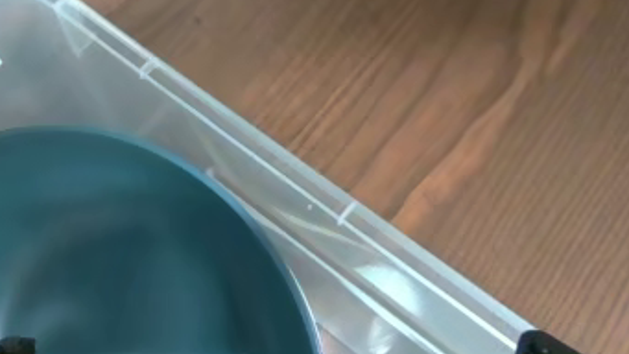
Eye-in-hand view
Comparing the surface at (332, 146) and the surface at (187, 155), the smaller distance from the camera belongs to the surface at (187, 155).
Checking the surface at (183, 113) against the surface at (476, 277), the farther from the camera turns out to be the surface at (476, 277).
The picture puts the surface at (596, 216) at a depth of 316 millimetres.
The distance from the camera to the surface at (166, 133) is 216 millimetres.
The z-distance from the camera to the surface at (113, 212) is 217 millimetres.
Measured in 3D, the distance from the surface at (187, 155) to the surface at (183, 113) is 31 millimetres.
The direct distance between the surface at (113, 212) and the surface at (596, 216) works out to 238 millimetres.
